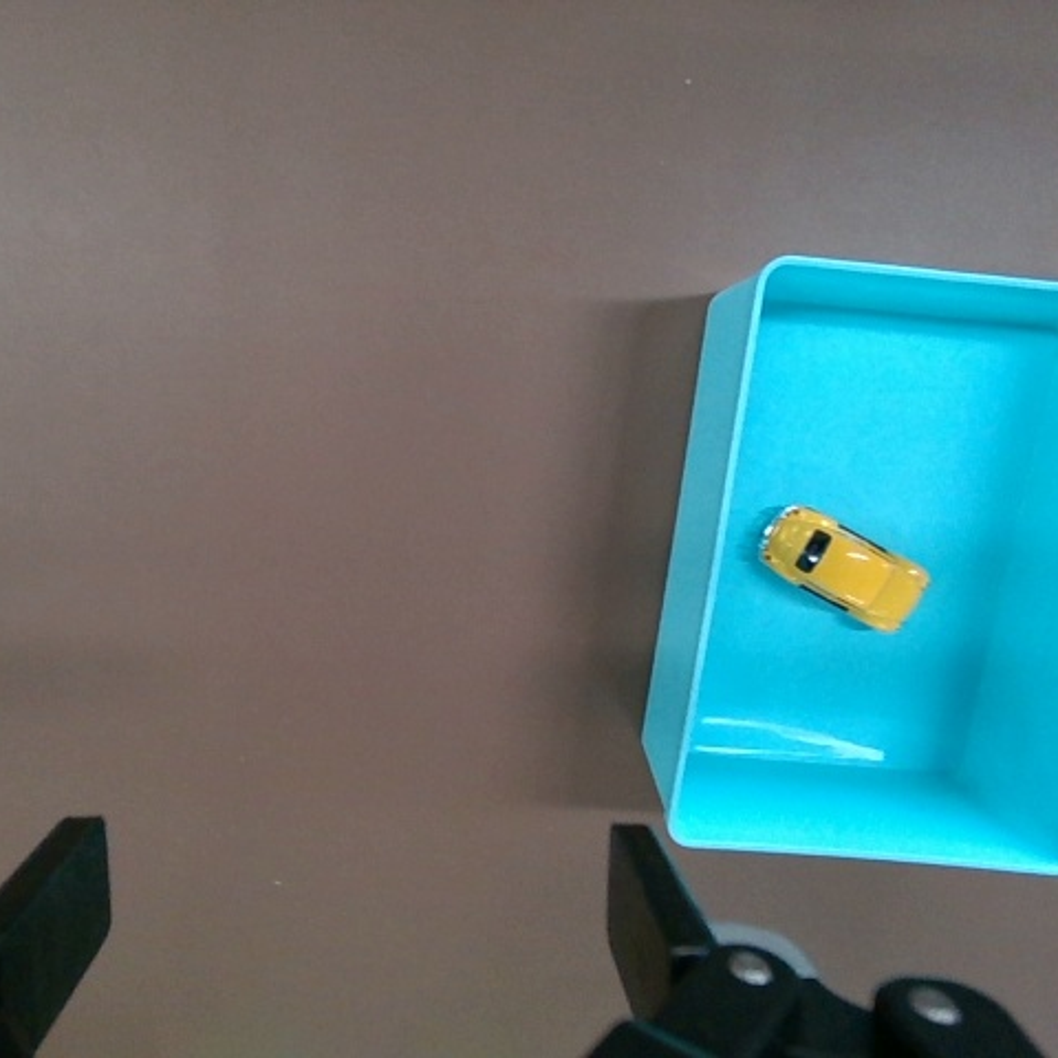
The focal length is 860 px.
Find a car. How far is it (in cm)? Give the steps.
Pixel: (843, 569)
Edges: (767, 527), (914, 607)
Apparent size = √((914 - 767)² + (607 - 527)²) = 167 px
Physical size ≈ 10.2 cm
Distance from the camera = focal length · physical size / apparent size = 860 · 10.2 / 167 = 52.5 cm
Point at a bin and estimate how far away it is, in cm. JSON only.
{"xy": [693, 549], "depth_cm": 49.3}
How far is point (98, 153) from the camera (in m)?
0.498
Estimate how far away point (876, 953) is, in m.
0.606
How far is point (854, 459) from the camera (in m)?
0.533
